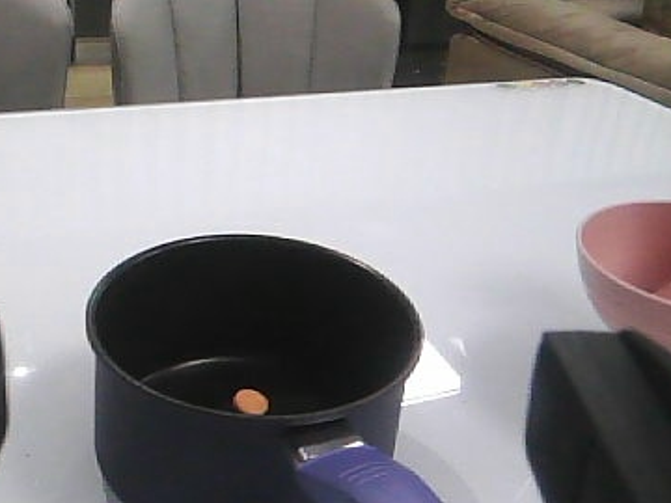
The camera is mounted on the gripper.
the spot at pixel x=168, y=174 depth value:
81.6 cm
which nearer the spot at pixel x=358, y=433 or the spot at pixel x=548, y=231:
The spot at pixel x=358, y=433
the spot at pixel x=491, y=489 camera distance:
50.6 cm
d_depth(the spot at pixel x=32, y=38, the spot at pixel x=424, y=161):
34.1 cm
